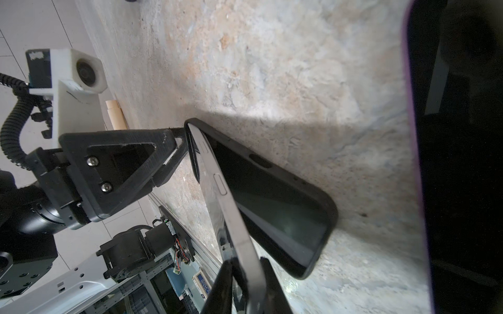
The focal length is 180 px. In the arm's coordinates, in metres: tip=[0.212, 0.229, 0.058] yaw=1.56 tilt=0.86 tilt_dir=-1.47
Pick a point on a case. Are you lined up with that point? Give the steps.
Case: pixel (294, 217)
Where the gripper would land if it went straight down: (284, 229)
Offset right in the image ≈ 0.005 m
Offset up in the image ≈ 0.013 m
Image right, in the arm's axes = (cos(yaw), sin(yaw)) = (cos(1.56), sin(1.56)) = (0.011, 1.000)
Image up, in the arm's axes = (-sin(yaw), cos(yaw)) = (-1.000, 0.011)
Move = offset right × image right + offset up × image up = 0.005 × (0.011, 1.000) + 0.013 × (-1.000, 0.011) = (-0.013, 0.005) m
New position = tip + move = (0.212, 0.229) + (-0.013, 0.005) = (0.199, 0.234) m
Length of the move = √((-0.013)² + 0.005²) = 0.014 m
Lined up (within 0.02 m)? 0.014 < 0.02, so yes
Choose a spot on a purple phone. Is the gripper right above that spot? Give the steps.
Purple phone: pixel (448, 136)
Where the gripper would land if it went straight down: (284, 229)
Offset right in the image ≈ 0.044 m
Offset up in the image ≈ 0.074 m
Image right, in the arm's axes = (cos(yaw), sin(yaw)) = (cos(1.56), sin(1.56)) = (0.011, 1.000)
Image up, in the arm's axes = (-sin(yaw), cos(yaw)) = (-1.000, 0.011)
Move = offset right × image right + offset up × image up = 0.044 × (0.011, 1.000) + 0.074 × (-1.000, 0.011) = (-0.074, 0.045) m
New position = tip + move = (0.212, 0.229) + (-0.074, 0.045) = (0.138, 0.274) m
Length of the move = √((-0.074)² + 0.045²) = 0.087 m
Lined up (within 0.02 m)? 0.087 ≥ 0.02, so no
